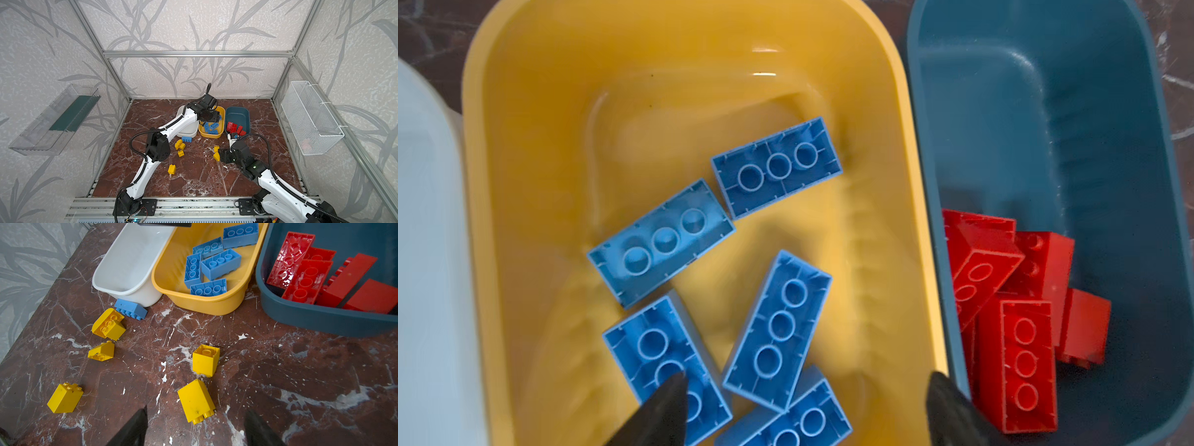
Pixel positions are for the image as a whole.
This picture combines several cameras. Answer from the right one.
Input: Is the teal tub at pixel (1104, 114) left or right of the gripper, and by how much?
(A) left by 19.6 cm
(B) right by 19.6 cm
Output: (B)
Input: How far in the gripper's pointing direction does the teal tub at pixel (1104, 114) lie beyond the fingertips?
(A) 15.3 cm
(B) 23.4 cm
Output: (A)
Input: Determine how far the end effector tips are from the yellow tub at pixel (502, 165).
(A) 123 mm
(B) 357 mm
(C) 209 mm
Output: (A)
